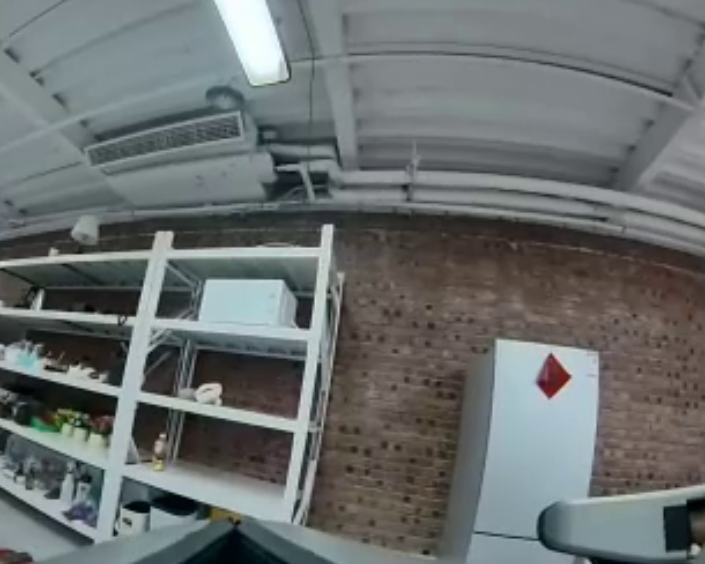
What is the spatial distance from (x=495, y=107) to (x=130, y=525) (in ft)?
10.18

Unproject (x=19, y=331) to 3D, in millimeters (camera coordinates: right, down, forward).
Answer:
(-3111, 347, 2296)

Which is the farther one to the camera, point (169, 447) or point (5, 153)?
point (5, 153)

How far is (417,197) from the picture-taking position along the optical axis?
2327mm

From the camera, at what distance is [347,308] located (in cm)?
230.7

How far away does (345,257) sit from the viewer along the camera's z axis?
2450 millimetres

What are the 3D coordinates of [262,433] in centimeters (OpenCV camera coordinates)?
(-53.0, 95.2, 200.6)

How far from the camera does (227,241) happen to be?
2536 millimetres

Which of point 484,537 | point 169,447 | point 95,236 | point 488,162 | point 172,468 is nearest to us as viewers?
point 484,537

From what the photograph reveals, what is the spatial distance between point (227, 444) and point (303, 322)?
0.96 metres

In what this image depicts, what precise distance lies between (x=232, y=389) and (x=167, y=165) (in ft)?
5.33

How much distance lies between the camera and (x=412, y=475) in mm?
1897

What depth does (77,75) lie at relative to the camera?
1.66m

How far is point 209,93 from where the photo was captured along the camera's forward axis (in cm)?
155.3

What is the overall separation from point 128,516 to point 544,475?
199.9 centimetres

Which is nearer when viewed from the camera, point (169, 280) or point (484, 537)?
point (484, 537)

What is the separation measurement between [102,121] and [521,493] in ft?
11.07

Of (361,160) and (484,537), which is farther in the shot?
(361,160)

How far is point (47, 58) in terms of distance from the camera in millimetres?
1485

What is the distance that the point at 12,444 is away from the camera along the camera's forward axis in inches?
66.46

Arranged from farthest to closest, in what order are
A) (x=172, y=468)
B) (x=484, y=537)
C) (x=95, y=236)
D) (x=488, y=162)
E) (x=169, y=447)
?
(x=488, y=162)
(x=95, y=236)
(x=169, y=447)
(x=172, y=468)
(x=484, y=537)

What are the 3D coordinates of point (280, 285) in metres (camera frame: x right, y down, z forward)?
(-0.347, 0.012, 1.718)

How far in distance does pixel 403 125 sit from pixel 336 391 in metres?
1.73
